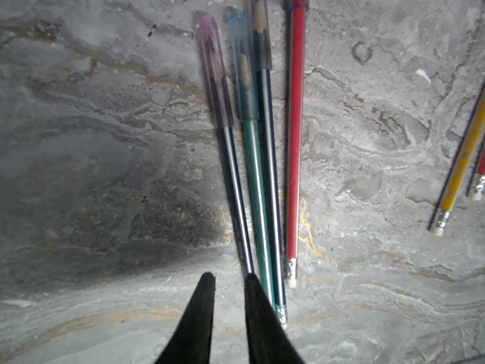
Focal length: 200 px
> Please estimate the fingertips' distance from the yellow pencil at <462, 157>.
[A] 11.9 cm
[B] 18.9 cm
[B] 18.9 cm
> Starting from the current fingertip position, how should the arm move in the gripper frame to reach the red pencil at <292, 220>?
[A] right: 3.9 cm, up: 0.6 cm, forward: 3.8 cm
[B] left: 3.9 cm, up: 0.6 cm, forward: 3.8 cm
[A] right: 3.9 cm, up: 0.6 cm, forward: 3.8 cm
